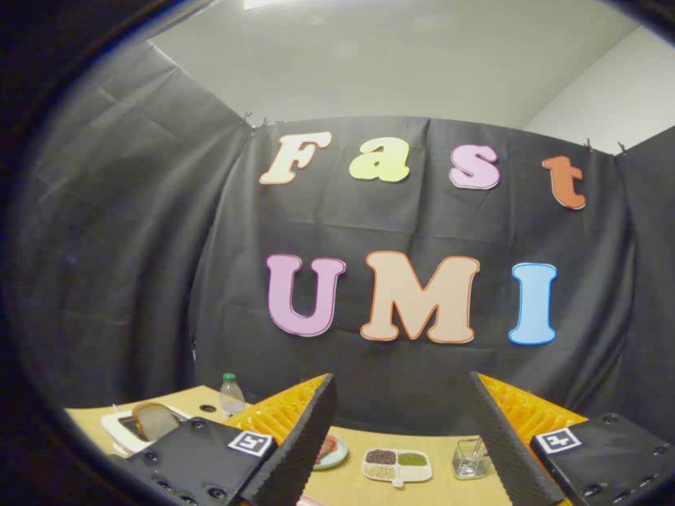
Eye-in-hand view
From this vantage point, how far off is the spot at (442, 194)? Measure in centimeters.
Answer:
85.2 cm
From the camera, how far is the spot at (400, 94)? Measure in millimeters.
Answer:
1981 mm
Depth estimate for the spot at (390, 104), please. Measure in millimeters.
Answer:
2133 mm
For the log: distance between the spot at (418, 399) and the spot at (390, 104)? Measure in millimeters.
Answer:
2615 mm
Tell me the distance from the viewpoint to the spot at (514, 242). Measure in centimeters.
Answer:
72.3 cm
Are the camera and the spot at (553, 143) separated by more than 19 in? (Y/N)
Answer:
Y
